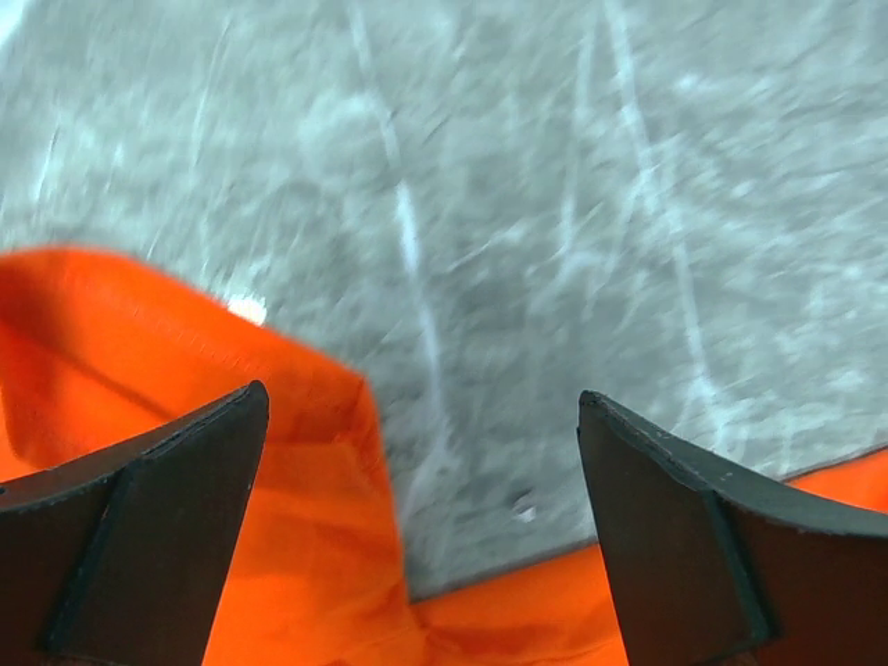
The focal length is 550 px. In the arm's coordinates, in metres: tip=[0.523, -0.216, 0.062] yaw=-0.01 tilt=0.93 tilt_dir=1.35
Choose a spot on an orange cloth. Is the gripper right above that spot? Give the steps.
Orange cloth: at (113, 350)
Spot straight below the gripper: (393, 388)
Offset right in the image ≈ -0.090 m
Offset up in the image ≈ 0.013 m
Image right, in the arm's axes = (cos(yaw), sin(yaw)) = (cos(-0.01), sin(-0.01)) = (1.000, -0.010)
Image up, in the arm's axes = (-sin(yaw), cos(yaw)) = (0.010, 1.000)
Move = offset right * image right + offset up * image up = -0.090 * (1.000, -0.010) + 0.013 * (0.010, 1.000) = (-0.090, 0.014) m
Goal = tip + move = (0.523, -0.216) + (-0.090, 0.014) = (0.433, -0.202) m
Length of the move = sqrt((-0.090)^2 + 0.014^2) = 0.091 m
Lined up (within 0.02 m)? 0.091 >= 0.02, so no
